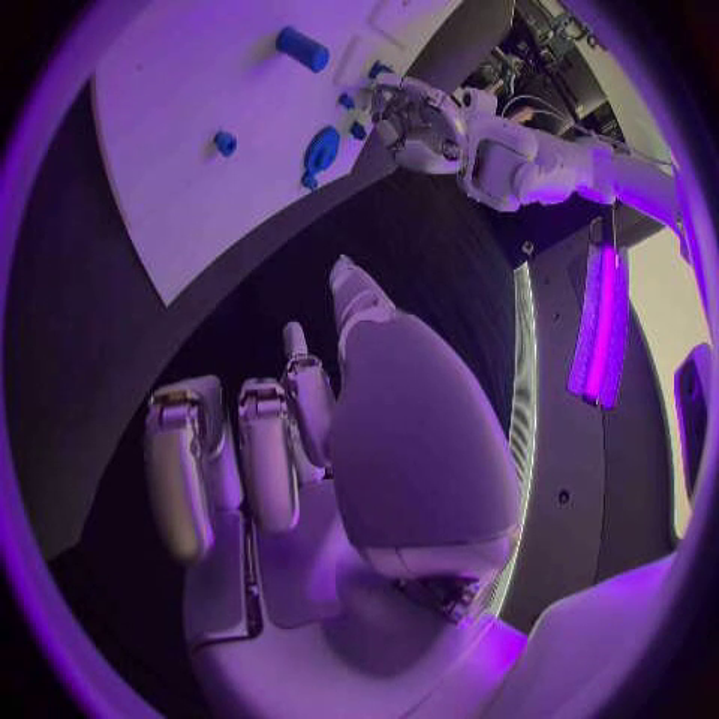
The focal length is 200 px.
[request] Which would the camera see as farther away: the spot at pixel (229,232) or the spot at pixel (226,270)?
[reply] the spot at pixel (226,270)
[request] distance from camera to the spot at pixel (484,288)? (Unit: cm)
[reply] ~145.3 cm
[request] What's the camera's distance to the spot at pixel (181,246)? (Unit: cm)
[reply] ~13.8 cm
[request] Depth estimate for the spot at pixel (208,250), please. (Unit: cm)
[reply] ~18.2 cm
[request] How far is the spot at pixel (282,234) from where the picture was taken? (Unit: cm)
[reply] ~33.3 cm
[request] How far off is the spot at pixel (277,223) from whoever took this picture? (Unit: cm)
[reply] ~29.3 cm
